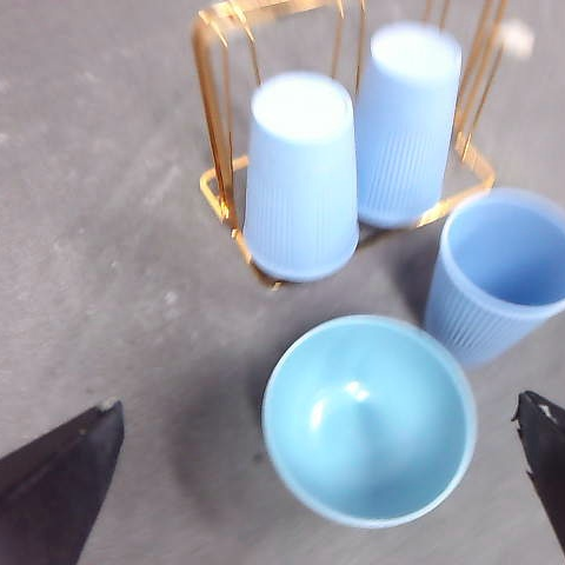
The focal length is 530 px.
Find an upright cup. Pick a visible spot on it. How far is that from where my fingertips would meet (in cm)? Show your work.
Where the fingertips would meet: at (326, 411), depth ≈ 12.3 cm
Upright cup: at (509, 273), depth ≈ 36.1 cm
Forward = object depth − fingertip depth = 36.1 − 12.3 = 23.8 cm
Right of the fingertips ≈ 12.5 cm
Down from the fingertips ≈ -3.6 cm
Straight-line distance = √(forward² + right² + down²) = √(23.8² + 12.5² + (-3.6)²) = 27.1 cm
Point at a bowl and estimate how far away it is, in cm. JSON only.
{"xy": [367, 417], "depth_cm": 35.3}
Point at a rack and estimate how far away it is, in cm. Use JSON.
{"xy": [219, 130], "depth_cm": 35.2}
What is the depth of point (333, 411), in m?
0.354
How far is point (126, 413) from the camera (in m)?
0.354
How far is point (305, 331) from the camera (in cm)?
39.3
